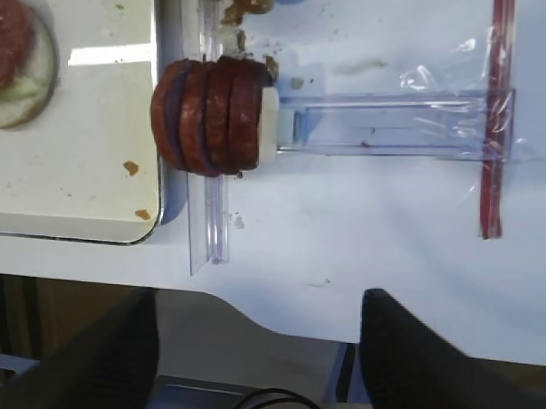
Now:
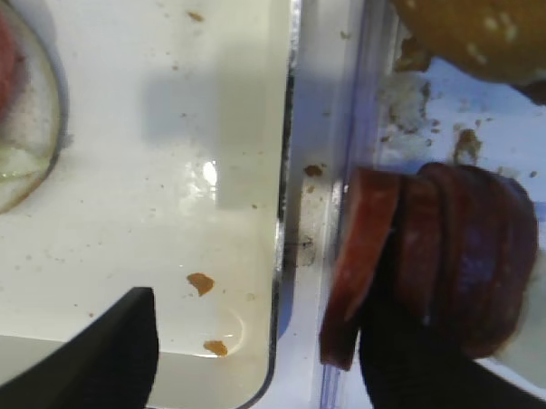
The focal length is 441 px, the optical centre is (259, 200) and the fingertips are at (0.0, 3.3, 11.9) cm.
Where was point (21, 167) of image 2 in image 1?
[29, 89]
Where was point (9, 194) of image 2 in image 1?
[23, 107]
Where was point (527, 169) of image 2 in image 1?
[308, 78]
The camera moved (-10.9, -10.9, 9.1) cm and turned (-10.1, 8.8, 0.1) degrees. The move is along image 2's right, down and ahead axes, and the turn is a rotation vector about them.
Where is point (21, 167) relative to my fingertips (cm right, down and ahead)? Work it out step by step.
Same point in image 1: (29, 89)
Lens distortion: small
Without the rotation = (29, 89) rotated by (10.1, -8.8, -0.1) degrees = (-86, -15)
Shift in y = -15 − 167 = -182 px
Pixels from centre = -15 − 200 = -215 px
Depth = (focal length × move down − pixels from centre × move ahead) / shift = (441 × (-10.9) − (-215) × 9.1) / (-182) = (-4806.9 − (-1956.5)) / (-182) = -2850.4 / (-182) = 15.7 cm
Right of the camera = (x − centre x) × depth / focal length = (21 − 259) × 15.7 / 441 = -8.5 cm
Down from the camera = (y − centre y) × depth / focal length = (167 − 200) × 15.7 / 441 = -1.2 cm
From the fingertips = (right, down, depth) − fingertips = (-8.5, -1.2, 15.7) − (0.0, 3.3, 11.9) = (-8.5, -4.5, 3.8) cm
If I closed now, would that point be between the fingertips? no
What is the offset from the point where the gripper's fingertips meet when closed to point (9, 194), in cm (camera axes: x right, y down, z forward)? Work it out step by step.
Same point in image 1: (23, 107)
Lens distortion: small
Without the rotation = (23, 107) rotated by (10.1, -8.8, -0.1) degrees = (-91, 7)
Shift in y = 7 − 194 = -187 px
Pixels from centre = 7 − 200 = -193 px
Depth = (focal length × move down − pixels from centre × move ahead) / shift = (441 × (-10.9) − (-193) × 9.1) / (-187) = (-4806.9 − (-1756.3)) / (-187) = -3050.6 / (-187) = 16.3 cm
Right of the camera = (x − centre x) × depth / focal length = (9 − 259) × 16.3 / 441 = -9.2 cm
Down from the camera = (y − centre y) × depth / focal length = (194 − 200) × 16.3 / 441 = -0.2 cm
From the fingertips = (right, down, depth) − fingertips = (-9.2, -0.2, 16.3) − (0.0, 3.3, 11.9) = (-9.2, -3.5, 4.4) cm
If I closed now, would that point be between the fingertips? no
